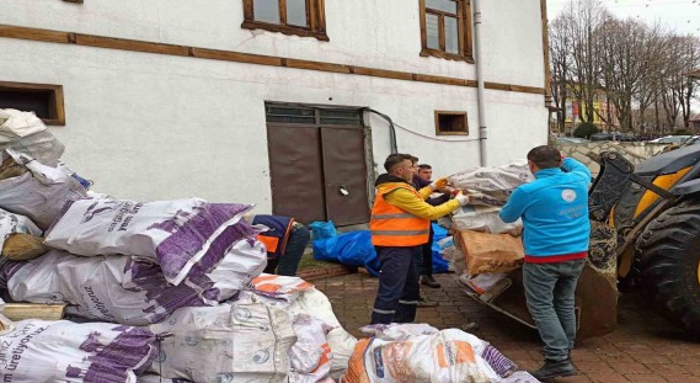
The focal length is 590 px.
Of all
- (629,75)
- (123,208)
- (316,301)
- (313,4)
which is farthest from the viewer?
(629,75)

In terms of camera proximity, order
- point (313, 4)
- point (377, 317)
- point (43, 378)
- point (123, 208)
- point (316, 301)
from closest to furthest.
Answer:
point (43, 378) < point (123, 208) < point (316, 301) < point (377, 317) < point (313, 4)

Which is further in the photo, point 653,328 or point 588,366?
point 653,328

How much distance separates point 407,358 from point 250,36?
6.47 meters

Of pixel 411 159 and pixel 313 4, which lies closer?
pixel 411 159

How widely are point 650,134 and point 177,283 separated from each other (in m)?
40.3

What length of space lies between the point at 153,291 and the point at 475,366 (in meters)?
1.70

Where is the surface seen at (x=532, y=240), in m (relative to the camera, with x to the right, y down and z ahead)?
(1.17, 0.32, 3.80)

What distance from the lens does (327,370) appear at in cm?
320

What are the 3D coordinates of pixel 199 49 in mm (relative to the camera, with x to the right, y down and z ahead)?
(-2028, -1915, 8078)

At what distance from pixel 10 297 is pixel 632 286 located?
462 centimetres

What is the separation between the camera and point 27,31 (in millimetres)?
6721

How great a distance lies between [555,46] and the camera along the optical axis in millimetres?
37228

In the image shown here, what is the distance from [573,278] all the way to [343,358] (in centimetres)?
159

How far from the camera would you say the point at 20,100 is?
6874 mm

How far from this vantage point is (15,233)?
331cm

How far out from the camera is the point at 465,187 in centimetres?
464

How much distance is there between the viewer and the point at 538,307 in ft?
12.5

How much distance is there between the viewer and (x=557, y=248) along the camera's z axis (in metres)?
3.73

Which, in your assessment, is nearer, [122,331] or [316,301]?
[122,331]

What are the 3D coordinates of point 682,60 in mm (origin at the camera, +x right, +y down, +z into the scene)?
(22507, -8835, 39563)

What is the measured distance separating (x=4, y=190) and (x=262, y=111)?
5.46 metres

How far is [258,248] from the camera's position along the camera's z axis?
3475 mm
